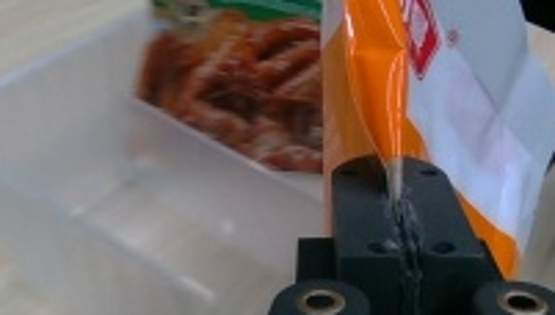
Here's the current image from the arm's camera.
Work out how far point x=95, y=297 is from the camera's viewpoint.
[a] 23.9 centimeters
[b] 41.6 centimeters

[a]

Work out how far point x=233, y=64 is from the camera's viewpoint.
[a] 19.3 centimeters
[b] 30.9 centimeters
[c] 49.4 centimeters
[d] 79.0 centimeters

[b]

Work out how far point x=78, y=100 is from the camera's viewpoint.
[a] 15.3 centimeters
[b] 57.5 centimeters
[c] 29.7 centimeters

[c]

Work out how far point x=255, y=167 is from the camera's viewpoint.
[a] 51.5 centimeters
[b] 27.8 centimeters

[b]

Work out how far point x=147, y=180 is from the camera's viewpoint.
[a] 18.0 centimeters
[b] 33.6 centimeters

[b]

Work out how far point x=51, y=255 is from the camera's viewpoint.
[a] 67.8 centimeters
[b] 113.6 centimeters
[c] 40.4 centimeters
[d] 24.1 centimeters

[d]

